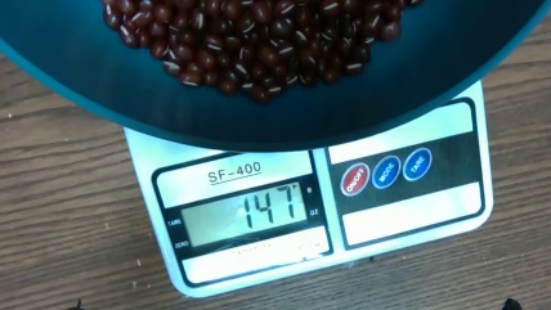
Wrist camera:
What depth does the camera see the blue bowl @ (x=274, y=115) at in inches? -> 5.3 inches
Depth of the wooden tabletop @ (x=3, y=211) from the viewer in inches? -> 7.8 inches
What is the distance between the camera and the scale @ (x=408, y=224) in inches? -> 7.4 inches
